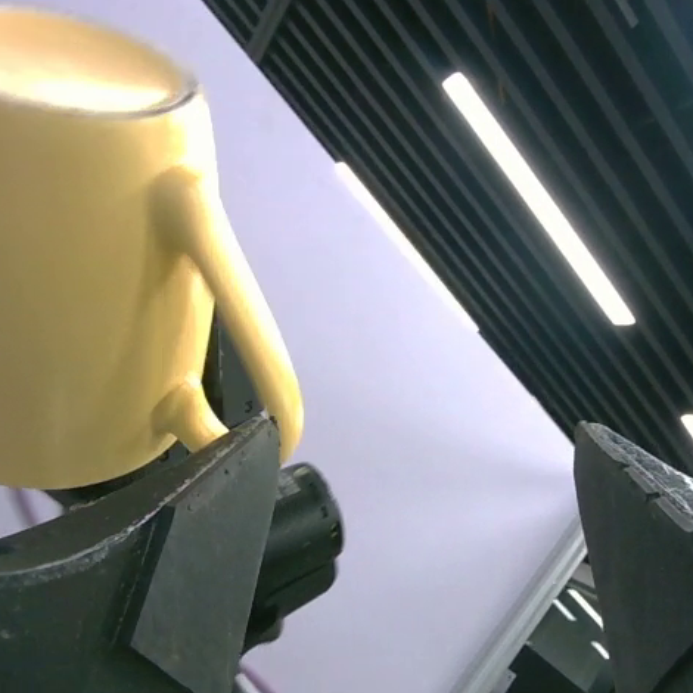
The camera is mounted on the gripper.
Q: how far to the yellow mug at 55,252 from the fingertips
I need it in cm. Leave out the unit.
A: 8.7
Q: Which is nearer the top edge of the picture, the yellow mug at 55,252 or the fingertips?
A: the yellow mug at 55,252
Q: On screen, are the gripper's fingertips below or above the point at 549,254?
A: below
